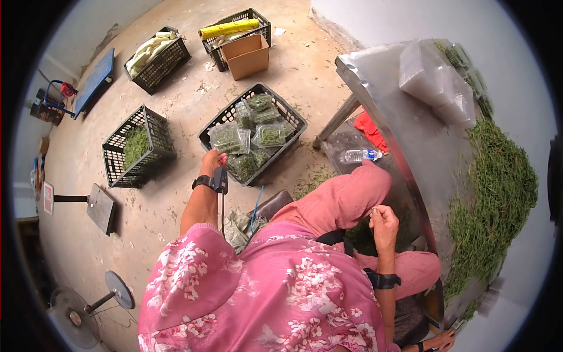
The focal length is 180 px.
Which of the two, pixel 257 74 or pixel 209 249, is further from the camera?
pixel 257 74

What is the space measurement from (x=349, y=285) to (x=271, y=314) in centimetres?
15.3

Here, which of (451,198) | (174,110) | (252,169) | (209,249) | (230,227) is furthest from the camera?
(174,110)

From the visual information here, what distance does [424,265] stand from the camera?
1.084ft

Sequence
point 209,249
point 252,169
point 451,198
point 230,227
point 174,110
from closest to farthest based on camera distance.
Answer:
point 209,249, point 451,198, point 230,227, point 252,169, point 174,110

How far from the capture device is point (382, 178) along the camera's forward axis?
1.557ft

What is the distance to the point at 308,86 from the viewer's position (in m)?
1.137

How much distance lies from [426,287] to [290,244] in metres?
0.401

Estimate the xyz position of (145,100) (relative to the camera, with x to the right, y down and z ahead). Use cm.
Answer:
(-116.8, -66.5, 101.9)

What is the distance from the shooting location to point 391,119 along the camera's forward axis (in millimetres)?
329

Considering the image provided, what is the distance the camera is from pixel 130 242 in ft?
3.360

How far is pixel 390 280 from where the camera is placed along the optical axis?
316 mm

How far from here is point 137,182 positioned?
3.239 ft

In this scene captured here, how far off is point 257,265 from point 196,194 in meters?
0.220

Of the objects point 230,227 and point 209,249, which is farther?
point 230,227

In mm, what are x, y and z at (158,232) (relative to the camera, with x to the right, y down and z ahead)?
(-969, 384, 1049)

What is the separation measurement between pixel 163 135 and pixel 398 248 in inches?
69.78

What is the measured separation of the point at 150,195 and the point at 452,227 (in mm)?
1656

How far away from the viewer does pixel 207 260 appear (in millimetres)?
195

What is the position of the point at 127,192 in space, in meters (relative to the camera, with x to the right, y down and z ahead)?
(-1.296, 0.088, 1.025)

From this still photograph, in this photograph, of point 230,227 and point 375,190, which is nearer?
point 375,190

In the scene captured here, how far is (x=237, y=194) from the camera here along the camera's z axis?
1073 mm

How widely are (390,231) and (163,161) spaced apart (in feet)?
4.233
